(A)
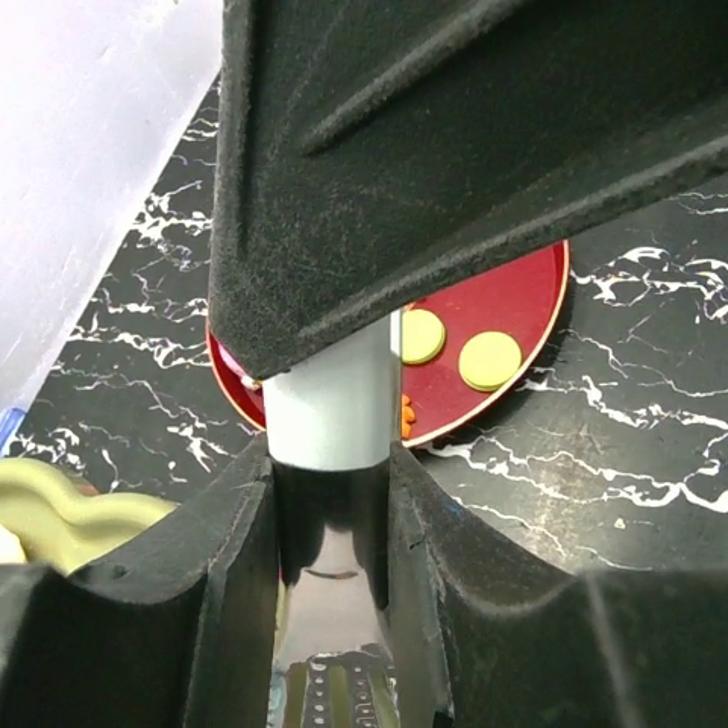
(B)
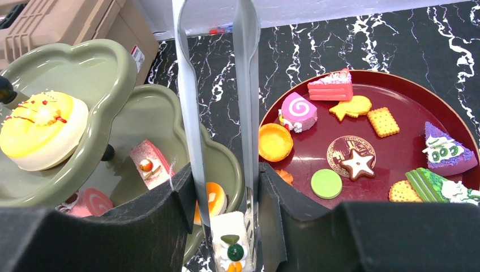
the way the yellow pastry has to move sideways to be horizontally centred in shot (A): left.
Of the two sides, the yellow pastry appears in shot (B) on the left.
